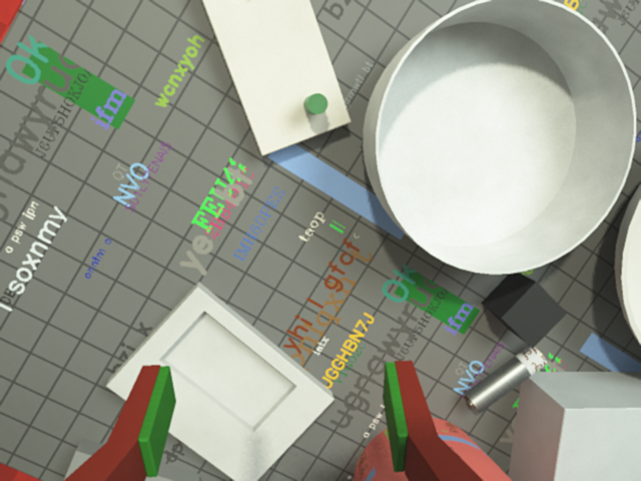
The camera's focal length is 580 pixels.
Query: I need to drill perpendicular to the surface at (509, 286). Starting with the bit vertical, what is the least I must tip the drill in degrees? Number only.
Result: 90
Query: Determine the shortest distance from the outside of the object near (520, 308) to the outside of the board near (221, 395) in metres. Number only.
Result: 0.102
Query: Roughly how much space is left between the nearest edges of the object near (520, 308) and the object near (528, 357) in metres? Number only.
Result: 0.012
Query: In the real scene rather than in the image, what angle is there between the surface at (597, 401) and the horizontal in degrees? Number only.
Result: 90
